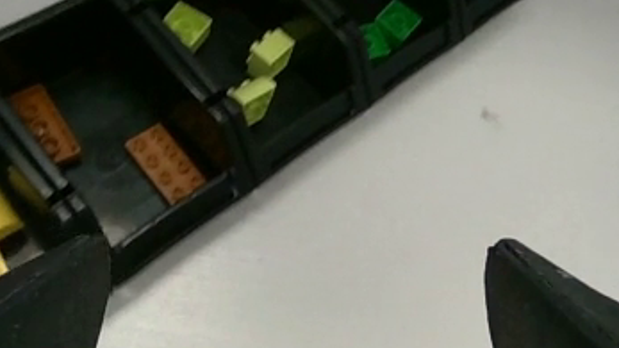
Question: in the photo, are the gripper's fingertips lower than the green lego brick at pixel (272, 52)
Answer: yes

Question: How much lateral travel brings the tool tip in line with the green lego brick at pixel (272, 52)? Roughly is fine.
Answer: 32 millimeters to the left

